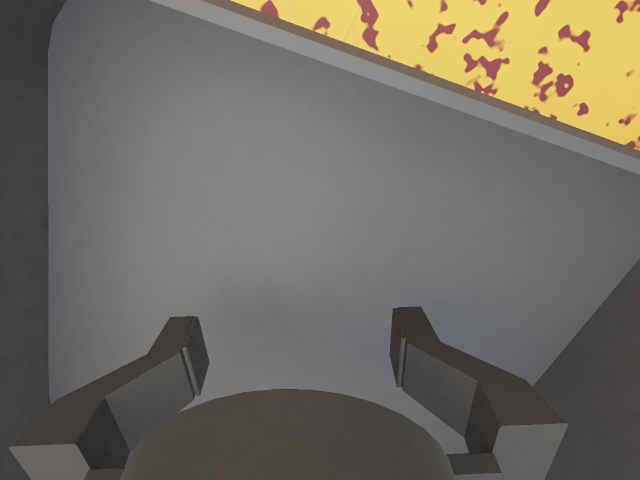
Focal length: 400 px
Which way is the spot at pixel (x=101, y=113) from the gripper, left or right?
left

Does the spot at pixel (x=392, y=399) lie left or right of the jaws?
right

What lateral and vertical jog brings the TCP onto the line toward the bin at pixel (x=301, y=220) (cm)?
right: 0.1 cm / up: 2.5 cm

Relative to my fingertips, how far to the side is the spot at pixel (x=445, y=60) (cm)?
right: 5.3 cm

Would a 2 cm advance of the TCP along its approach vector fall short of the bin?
yes

